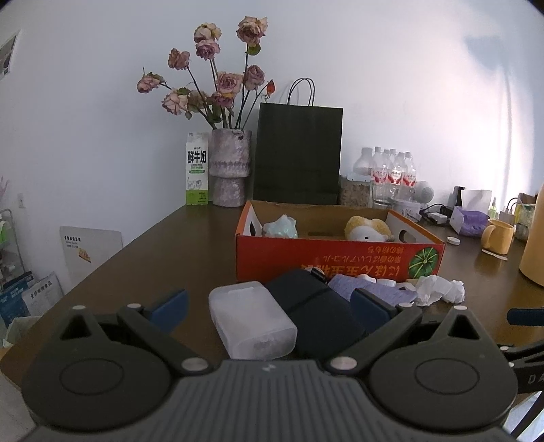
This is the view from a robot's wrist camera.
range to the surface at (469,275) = 39 cm
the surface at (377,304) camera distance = 11 cm
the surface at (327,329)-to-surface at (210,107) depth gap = 50 cm
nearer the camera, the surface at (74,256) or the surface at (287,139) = the surface at (287,139)
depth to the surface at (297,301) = 26 cm
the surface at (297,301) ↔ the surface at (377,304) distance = 16 cm
